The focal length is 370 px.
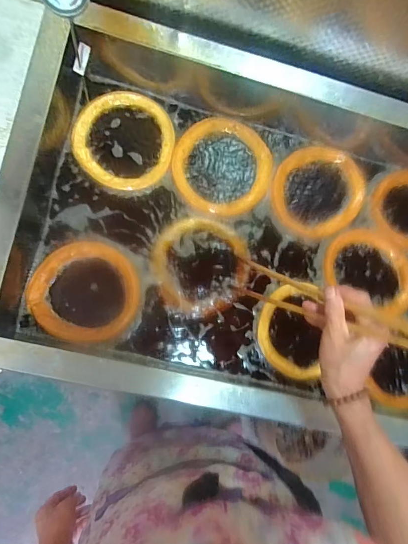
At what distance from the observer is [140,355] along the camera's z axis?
61.0 centimetres

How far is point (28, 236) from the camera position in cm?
65.0

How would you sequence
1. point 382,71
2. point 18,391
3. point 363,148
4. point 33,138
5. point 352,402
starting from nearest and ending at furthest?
1. point 352,402
2. point 33,138
3. point 382,71
4. point 363,148
5. point 18,391

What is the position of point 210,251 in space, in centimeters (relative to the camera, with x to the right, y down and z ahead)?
(1.5, -2.9, 66.9)

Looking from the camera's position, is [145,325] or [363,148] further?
[363,148]

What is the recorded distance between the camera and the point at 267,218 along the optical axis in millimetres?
711

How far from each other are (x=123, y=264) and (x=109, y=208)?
0.103 meters

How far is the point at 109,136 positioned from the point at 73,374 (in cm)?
43.3

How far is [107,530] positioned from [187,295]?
37.9 cm

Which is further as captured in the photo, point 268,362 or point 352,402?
point 268,362

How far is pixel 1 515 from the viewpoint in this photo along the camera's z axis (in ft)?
3.590

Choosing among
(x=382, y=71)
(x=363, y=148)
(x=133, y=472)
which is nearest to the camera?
(x=133, y=472)

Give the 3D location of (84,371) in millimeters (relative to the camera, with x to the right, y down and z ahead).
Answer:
(-165, 142, 507)

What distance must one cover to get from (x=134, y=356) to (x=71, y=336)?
107 mm

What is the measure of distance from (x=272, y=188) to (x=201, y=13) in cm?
28.7

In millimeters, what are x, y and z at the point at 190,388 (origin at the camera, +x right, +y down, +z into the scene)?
(-18, 170, 512)

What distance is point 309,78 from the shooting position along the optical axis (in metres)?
0.708

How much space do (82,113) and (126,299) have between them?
344 mm

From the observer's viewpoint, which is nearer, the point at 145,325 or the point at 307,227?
the point at 145,325

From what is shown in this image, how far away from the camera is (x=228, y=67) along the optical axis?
0.692m

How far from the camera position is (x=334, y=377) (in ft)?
1.257

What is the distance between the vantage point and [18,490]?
111.8cm

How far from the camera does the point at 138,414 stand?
1212 millimetres
